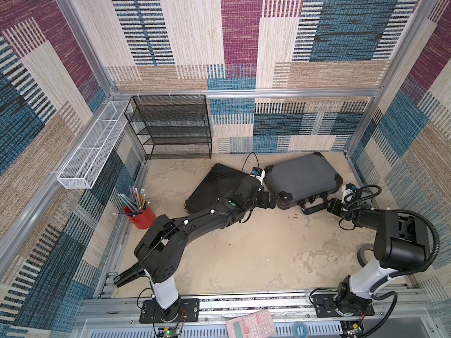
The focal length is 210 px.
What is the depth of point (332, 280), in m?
0.809
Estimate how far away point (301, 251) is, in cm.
88.2
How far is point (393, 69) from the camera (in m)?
0.871
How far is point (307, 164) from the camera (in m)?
1.062
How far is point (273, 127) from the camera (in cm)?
113.6
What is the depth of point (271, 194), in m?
0.785
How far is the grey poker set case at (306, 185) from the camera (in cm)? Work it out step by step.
Real span ≈ 28.4 cm
Opposite edges: (297, 157), (314, 213)
Apparent span = √((314 − 297)² + (213 − 157)²) = 59 px
Distance from the camera = focal length × real span ÷ apparent span = 210 × 28.4 ÷ 59 = 101.1 cm
